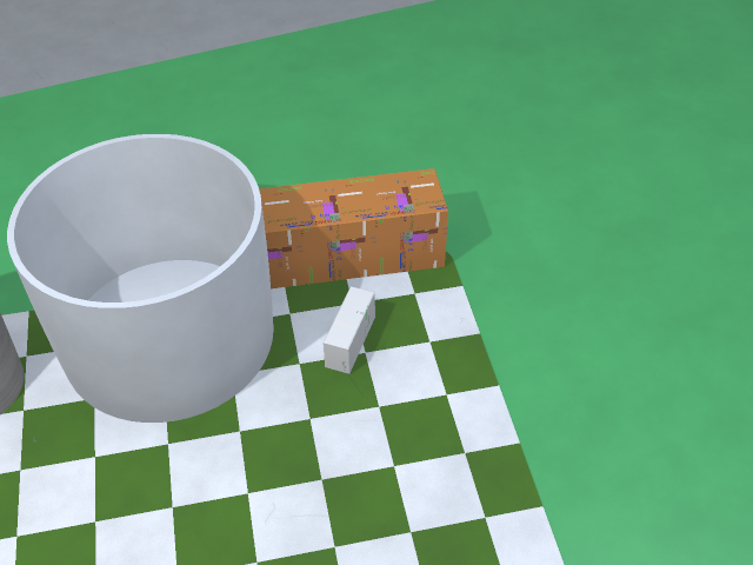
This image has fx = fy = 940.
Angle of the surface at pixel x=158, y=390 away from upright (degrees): 2°
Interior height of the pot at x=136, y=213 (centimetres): 13.0cm
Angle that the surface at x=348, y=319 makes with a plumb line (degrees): 90°
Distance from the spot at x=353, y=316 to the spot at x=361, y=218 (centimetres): 8.0cm
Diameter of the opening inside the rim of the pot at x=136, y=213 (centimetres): 16.4cm
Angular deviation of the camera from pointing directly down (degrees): 42°
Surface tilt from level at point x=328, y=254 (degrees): 90°
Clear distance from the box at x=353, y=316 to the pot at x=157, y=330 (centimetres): 4.5cm
